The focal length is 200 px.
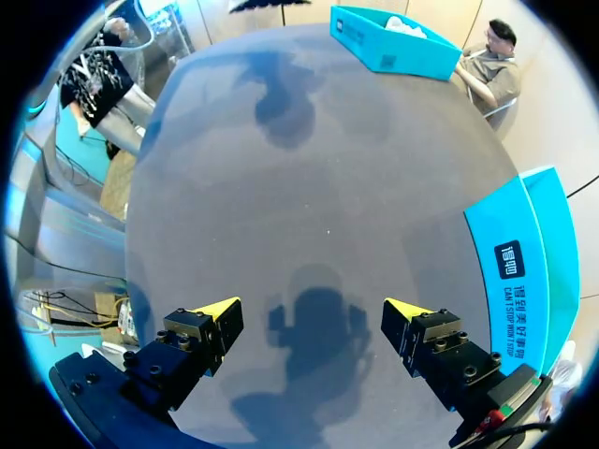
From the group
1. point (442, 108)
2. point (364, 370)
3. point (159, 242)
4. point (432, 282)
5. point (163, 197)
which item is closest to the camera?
point (364, 370)

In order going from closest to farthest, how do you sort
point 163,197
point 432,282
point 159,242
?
point 432,282 < point 159,242 < point 163,197

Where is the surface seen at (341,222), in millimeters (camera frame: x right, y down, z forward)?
(39, -11, 272)

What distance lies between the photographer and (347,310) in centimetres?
24.1

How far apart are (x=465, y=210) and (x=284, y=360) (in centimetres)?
37.7

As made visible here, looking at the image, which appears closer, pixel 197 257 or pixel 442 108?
pixel 197 257

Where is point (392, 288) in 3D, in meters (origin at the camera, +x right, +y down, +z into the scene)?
(0.109, 0.080, 0.246)

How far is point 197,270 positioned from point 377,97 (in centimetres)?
47.9

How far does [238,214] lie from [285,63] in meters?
0.45

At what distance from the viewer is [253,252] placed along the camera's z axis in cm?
26.2

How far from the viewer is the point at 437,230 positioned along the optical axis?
0.873ft

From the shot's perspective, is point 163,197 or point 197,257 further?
point 163,197

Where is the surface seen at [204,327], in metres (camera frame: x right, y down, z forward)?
(-0.047, 0.042, 0.068)

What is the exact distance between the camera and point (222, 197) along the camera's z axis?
28.5cm

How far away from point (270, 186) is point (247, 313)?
0.19 m

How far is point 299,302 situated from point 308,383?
0.401ft

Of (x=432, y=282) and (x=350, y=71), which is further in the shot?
(x=350, y=71)

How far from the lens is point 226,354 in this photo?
0.22 metres

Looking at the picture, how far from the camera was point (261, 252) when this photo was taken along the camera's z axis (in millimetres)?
262

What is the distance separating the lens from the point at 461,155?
1.003 ft

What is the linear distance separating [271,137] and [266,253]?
201mm

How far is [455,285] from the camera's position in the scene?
0.24 meters

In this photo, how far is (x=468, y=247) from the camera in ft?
0.84
